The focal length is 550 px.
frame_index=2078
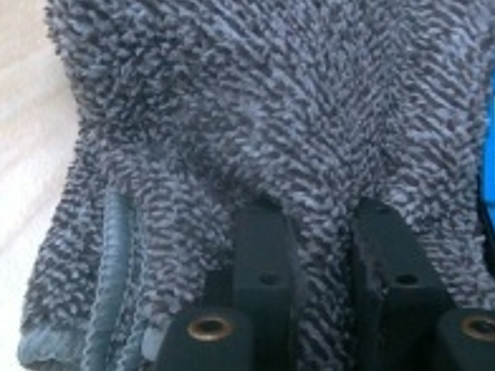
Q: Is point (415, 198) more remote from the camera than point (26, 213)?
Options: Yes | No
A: No
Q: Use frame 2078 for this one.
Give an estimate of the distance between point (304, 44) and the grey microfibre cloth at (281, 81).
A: 0.8cm
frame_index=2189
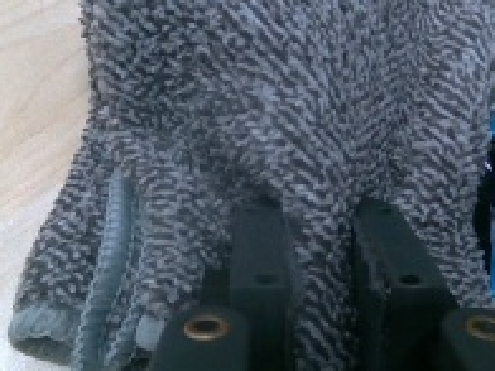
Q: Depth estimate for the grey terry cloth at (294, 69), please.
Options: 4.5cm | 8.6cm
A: 8.6cm
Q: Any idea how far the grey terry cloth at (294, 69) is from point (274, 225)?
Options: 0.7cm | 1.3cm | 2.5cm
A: 2.5cm
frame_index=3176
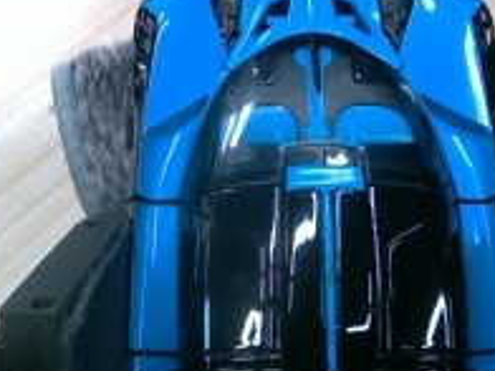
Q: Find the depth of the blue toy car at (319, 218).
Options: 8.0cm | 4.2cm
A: 8.0cm
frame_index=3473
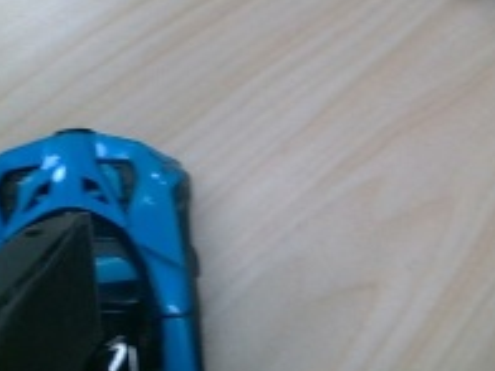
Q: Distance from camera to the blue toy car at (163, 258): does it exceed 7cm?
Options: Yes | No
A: Yes
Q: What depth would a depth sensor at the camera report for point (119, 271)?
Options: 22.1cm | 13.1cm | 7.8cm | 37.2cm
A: 13.1cm
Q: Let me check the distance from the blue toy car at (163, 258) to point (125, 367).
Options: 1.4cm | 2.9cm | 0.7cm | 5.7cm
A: 2.9cm
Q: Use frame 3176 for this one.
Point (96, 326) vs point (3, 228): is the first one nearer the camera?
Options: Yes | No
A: Yes
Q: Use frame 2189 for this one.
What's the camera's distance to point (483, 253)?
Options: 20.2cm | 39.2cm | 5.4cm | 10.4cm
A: 10.4cm
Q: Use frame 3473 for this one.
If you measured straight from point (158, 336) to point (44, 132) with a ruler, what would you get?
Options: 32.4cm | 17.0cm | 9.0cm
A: 9.0cm
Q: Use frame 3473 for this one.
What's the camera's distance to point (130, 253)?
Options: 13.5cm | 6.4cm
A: 13.5cm
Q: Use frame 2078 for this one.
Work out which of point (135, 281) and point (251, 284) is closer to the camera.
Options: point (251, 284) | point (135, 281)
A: point (251, 284)
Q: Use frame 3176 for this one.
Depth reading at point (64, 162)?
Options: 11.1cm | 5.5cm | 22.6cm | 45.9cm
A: 22.6cm
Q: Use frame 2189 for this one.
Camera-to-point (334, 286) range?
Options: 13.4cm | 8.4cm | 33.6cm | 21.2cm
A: 8.4cm
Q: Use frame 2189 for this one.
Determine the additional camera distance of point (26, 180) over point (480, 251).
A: 2.3cm
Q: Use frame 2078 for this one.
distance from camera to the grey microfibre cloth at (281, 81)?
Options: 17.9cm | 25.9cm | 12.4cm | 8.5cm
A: 8.5cm
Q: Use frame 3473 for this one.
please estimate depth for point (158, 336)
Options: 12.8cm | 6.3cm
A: 12.8cm
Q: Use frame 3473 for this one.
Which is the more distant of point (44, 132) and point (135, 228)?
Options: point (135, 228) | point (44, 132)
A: point (44, 132)
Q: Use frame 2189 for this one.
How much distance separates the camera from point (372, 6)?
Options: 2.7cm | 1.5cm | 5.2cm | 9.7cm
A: 9.7cm
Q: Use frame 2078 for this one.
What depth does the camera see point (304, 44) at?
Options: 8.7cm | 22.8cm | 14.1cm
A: 8.7cm
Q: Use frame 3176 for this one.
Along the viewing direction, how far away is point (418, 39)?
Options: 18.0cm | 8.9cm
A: 8.9cm
